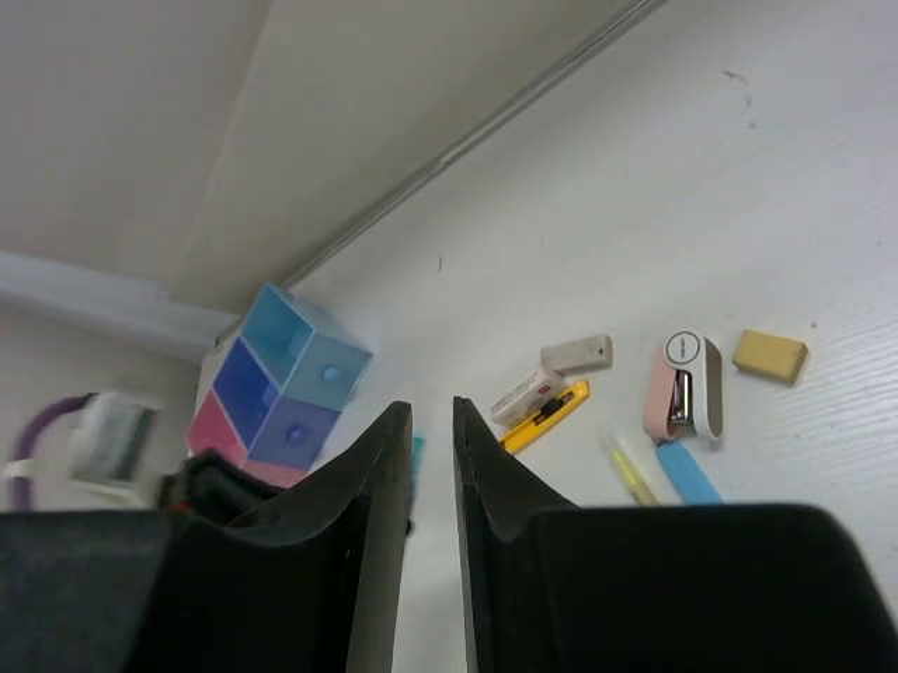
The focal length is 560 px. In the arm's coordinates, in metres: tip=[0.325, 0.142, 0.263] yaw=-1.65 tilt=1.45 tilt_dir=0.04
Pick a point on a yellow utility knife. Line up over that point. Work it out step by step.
Yellow utility knife: pixel (538, 424)
Going straight down, the gripper lands at: (746, 533)
Error right in the image ≈ -0.121 m
Error up in the image ≈ 0.094 m
Image right, in the arm's axes = (cos(yaw), sin(yaw)) = (cos(-1.65), sin(-1.65)) = (-0.079, -0.997)
Image up, in the arm's axes = (-sin(yaw), cos(yaw)) = (0.997, -0.079)
Move = error right * image right + error up * image up = -0.121 * (-0.079, -0.997) + 0.094 * (0.997, -0.079) = (0.103, 0.113) m
Goal = tip + move = (0.325, 0.142) + (0.103, 0.113) = (0.428, 0.255) m
Length of the move = sqrt(0.103^2 + 0.113^2) = 0.153 m
Lined up to begin with (within 0.02 m)? 0.153 >= 0.02, so no
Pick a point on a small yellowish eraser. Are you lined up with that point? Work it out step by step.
Small yellowish eraser: pixel (768, 356)
Going straight down, the gripper lands at: (746, 533)
Error right in the image ≈ 0.041 m
Error up in the image ≈ 0.089 m
Image right, in the arm's axes = (cos(yaw), sin(yaw)) = (cos(-1.65), sin(-1.65)) = (-0.079, -0.997)
Image up, in the arm's axes = (-sin(yaw), cos(yaw)) = (0.997, -0.079)
Move = error right * image right + error up * image up = 0.041 * (-0.079, -0.997) + 0.089 * (0.997, -0.079) = (0.085, -0.048) m
Goal = tip + move = (0.325, 0.142) + (0.085, -0.048) = (0.410, 0.094) m
Length of the move = sqrt(0.085^2 + (-0.048)^2) = 0.098 m
Lined up (within 0.02 m)? 0.098 >= 0.02, so no
